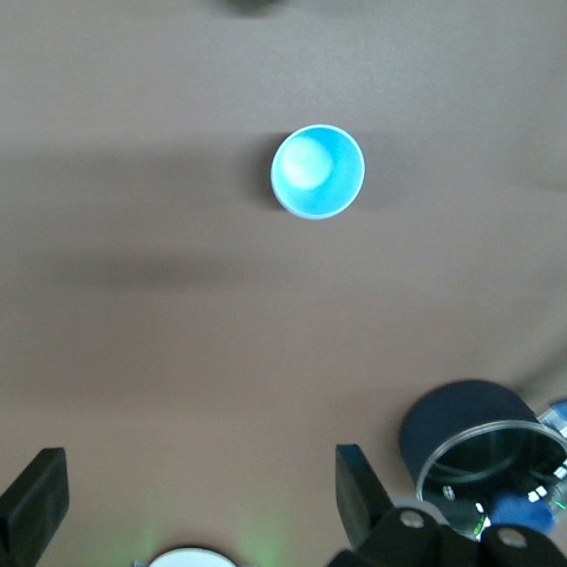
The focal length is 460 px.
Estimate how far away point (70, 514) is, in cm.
64.2
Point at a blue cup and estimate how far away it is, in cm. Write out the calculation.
Pixel: (318, 164)
Endpoints: (317, 125), (317, 219)
Apparent size = 219 − 125 = 94 px
Physical size ≈ 8.4 cm
Depth = focal length × physical size / apparent size = 460 × 8.4 / 94 = 41.1 cm
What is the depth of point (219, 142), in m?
0.445
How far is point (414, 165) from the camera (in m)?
0.449
